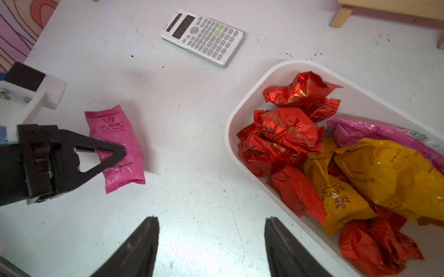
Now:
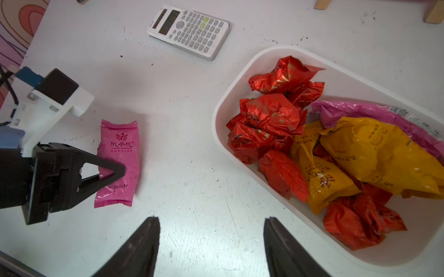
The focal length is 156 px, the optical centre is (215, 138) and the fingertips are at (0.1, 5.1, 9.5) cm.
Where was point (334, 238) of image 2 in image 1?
[349, 262]
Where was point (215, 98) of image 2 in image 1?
[227, 106]
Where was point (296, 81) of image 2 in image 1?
[313, 97]
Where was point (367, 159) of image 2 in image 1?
[387, 183]
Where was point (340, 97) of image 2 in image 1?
[356, 115]
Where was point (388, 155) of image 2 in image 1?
[408, 181]
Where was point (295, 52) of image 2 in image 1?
[313, 68]
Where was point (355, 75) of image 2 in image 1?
[373, 95]
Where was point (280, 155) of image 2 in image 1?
[296, 172]
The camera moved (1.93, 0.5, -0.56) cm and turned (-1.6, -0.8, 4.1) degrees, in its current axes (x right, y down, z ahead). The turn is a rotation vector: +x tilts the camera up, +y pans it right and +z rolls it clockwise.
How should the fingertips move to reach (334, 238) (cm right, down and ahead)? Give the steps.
In image 1: (349, 262)
Lens distortion: small
Corrected for the turn = (349, 262) rotated by (1.6, 0.8, -4.1) degrees = (358, 247)
Disparity in x = 358 − 334 = 24 px
Pixels from centre = 358 − 215 = 143 px
Depth = (focal length × move right − pixels from centre × move ahead) ÷ disparity = (156 × 1.93 − 143 × (-0.56)) ÷ 24 = (301.08 − (-80.08)) ÷ 24 = 381.16 ÷ 24 = 15.9 cm
Right of the camera ≈ 12.2 cm
Down from the camera ≈ 9.5 cm
Offset = (right, down, depth) − fingertips = (12.2, 9.5, 15.9) − (0.1, 5.1, 9.5) = (12.1, 4.4, 6.4) cm
Between the fingers? no
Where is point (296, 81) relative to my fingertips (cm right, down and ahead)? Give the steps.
In image 1: (313, 97)
Lens distortion: small
Corrected for the turn = (313, 97) rotated by (1.6, 0.8, -4.1) degrees = (314, 85)
Disparity in x = 314 − 296 = 18 px
Pixels from centre = 314 − 215 = 99 px
Depth = (focal length × move right − pixels from centre × move ahead) ÷ disparity = (156 × 1.93 − 99 × (-0.56)) ÷ 18 = (301.08 − (-55.44)) ÷ 18 = 356.52 ÷ 18 = 19.8 cm
Right of the camera ≈ 10.2 cm
Down from the camera ≈ -6.7 cm
Offset = (right, down, depth) − fingertips = (10.2, -6.7, 19.8) − (0.1, 5.1, 9.5) = (10.1, -11.8, 10.3) cm
Between the fingers? no
